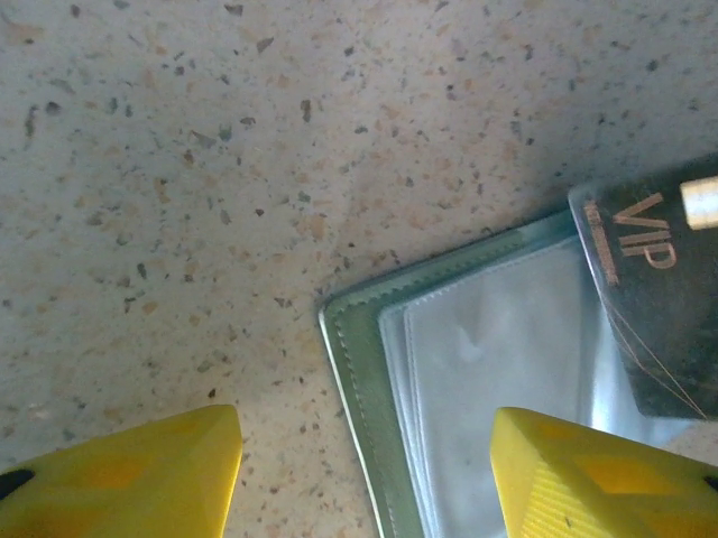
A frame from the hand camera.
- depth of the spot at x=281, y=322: 10.0 cm
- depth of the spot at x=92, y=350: 8.6 cm
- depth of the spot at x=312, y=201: 9.6 cm
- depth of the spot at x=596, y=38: 11.4 cm
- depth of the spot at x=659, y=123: 13.1 cm
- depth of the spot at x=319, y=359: 10.7 cm
